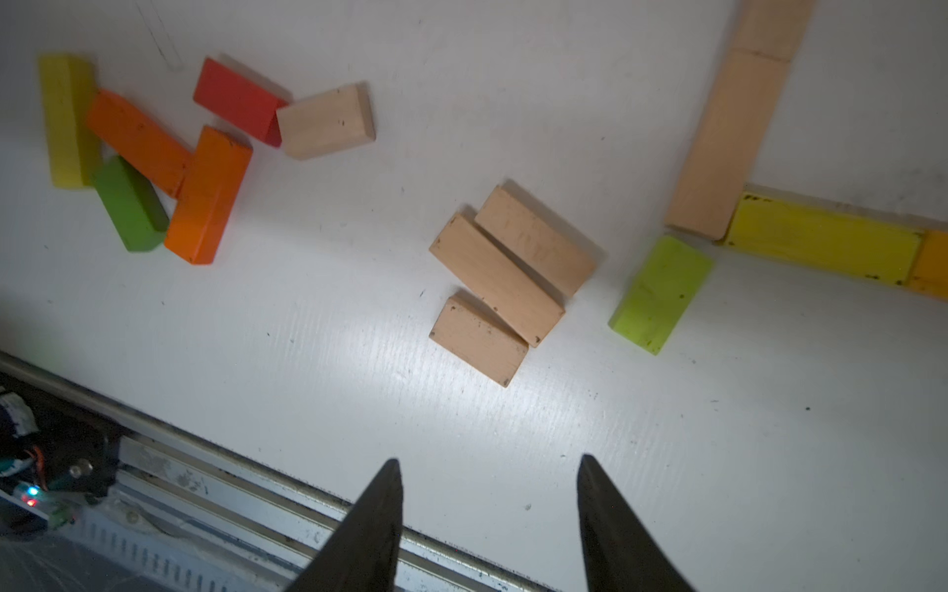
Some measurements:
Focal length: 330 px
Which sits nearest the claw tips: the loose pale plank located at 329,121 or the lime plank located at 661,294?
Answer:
The lime plank
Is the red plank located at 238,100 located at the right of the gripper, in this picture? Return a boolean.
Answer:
False
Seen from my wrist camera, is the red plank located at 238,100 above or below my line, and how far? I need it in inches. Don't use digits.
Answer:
Up: four inches
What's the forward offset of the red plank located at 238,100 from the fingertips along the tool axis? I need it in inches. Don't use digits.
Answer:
Seven inches
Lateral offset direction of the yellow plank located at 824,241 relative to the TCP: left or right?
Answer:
Right
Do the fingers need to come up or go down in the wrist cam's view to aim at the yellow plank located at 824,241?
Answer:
Up
